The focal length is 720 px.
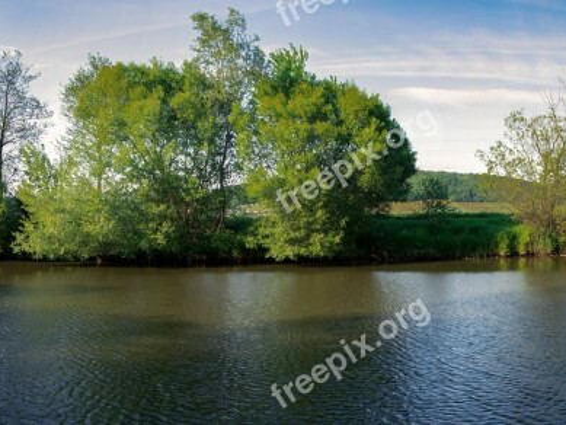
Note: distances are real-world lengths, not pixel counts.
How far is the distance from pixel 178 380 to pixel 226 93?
26872 mm

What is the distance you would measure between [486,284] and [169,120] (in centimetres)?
1942

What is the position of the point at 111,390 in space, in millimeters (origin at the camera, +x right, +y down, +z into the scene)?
(-2768, 2922, 12384)

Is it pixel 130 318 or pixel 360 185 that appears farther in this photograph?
pixel 360 185

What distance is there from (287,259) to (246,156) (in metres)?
5.46

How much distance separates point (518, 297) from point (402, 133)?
25640mm

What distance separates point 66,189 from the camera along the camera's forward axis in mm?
35316

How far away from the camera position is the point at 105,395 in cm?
1214

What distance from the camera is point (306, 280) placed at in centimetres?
2778

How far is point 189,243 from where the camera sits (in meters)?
36.0

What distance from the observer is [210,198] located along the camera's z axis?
3668 cm

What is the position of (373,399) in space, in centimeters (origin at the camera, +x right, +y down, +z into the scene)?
(140, 291, 1114)

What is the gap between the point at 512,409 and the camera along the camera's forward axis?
10113mm

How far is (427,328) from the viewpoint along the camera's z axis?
660 inches

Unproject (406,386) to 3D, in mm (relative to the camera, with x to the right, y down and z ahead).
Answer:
(2043, 2886, 11795)

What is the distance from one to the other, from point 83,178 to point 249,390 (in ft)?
83.2

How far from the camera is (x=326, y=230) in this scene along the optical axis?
3364cm

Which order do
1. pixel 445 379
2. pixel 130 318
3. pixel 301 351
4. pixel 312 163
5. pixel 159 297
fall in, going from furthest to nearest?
1. pixel 312 163
2. pixel 159 297
3. pixel 130 318
4. pixel 301 351
5. pixel 445 379

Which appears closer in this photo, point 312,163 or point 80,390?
point 80,390

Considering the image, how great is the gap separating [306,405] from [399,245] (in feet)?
84.9

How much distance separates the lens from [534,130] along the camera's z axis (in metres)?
35.6

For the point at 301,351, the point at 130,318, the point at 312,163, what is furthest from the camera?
the point at 312,163

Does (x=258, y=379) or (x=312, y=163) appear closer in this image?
(x=258, y=379)
